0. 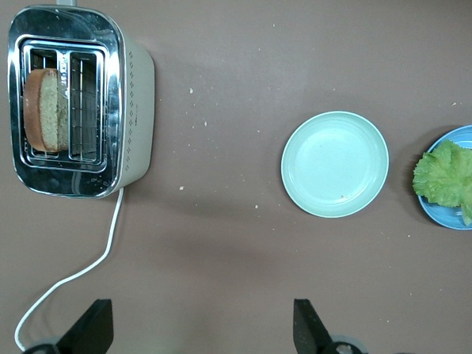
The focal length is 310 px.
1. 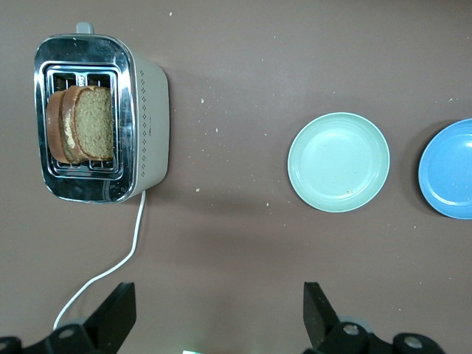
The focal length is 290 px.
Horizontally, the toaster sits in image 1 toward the left.
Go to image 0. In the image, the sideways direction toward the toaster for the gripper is left.
